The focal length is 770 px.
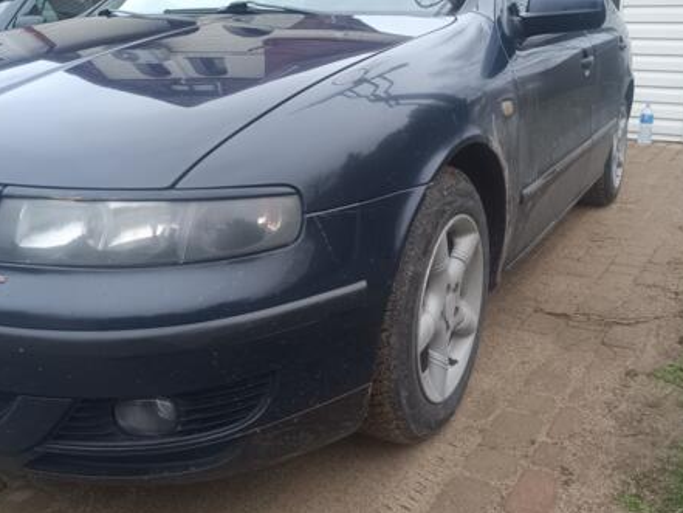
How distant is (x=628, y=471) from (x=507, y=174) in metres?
0.93

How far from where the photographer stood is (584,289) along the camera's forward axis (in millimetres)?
3498

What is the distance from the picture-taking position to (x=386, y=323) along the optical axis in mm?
1837

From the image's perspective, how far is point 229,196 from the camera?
5.02 ft

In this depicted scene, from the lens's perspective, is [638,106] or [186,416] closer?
[186,416]

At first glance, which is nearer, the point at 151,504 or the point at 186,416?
the point at 186,416

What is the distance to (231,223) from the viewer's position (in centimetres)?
153

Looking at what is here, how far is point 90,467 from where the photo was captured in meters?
1.61

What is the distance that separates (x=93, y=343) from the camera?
1.45m

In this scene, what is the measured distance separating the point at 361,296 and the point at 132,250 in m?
0.52

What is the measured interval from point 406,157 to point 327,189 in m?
0.30

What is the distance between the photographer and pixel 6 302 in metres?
1.47

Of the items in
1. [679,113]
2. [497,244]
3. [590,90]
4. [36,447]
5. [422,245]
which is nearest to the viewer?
[36,447]

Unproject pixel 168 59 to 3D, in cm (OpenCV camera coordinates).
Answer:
(-45, -51, 200)

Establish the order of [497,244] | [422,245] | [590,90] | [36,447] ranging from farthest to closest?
[590,90] → [497,244] → [422,245] → [36,447]

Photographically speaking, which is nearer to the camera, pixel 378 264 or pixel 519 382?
pixel 378 264

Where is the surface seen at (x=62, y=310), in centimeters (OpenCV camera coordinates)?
(-52, 10, 145)

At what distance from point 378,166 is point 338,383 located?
50 cm

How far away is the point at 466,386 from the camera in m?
2.51

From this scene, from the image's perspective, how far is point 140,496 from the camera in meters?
2.03

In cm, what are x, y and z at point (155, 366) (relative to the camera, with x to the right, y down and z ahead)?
(-36, 21, 149)

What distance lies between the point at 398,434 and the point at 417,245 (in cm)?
52

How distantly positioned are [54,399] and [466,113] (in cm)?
129
